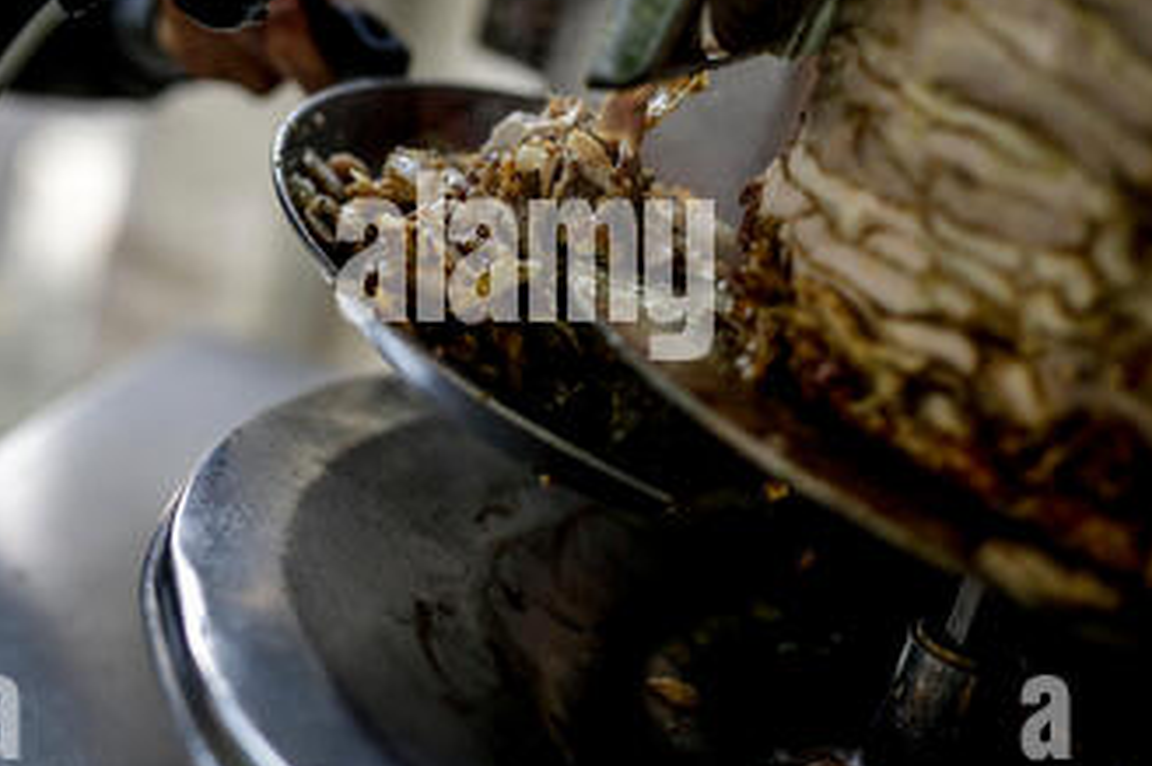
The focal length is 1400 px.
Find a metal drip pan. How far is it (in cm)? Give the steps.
Location: (495, 617)
Opposite edges: (145, 589), (894, 652)
Apparent size = √((894 − 145)² + (652 − 589)²) = 752 px
Real size ≈ 32.9 cm
Distance from the camera = focal length × real size / apparent size = 1400 × 32.9 / 752 = 61.2 cm
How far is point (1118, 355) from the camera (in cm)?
48.3
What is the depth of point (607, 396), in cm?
59.3
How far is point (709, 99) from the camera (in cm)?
63.0
